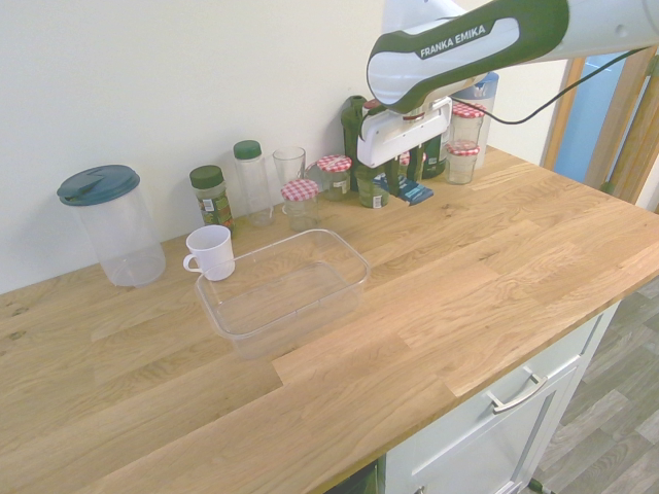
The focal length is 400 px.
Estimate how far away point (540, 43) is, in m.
0.366
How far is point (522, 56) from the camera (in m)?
0.382
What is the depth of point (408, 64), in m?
0.475
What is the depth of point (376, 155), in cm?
67.5
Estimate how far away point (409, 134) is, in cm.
69.7
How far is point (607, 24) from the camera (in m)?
0.343
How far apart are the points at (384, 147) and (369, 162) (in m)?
0.036
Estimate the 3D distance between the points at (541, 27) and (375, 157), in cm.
34.0
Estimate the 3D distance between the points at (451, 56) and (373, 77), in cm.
11.6
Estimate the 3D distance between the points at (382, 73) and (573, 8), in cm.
21.2
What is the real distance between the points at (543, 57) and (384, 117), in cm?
30.0
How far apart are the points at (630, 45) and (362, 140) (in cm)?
37.1
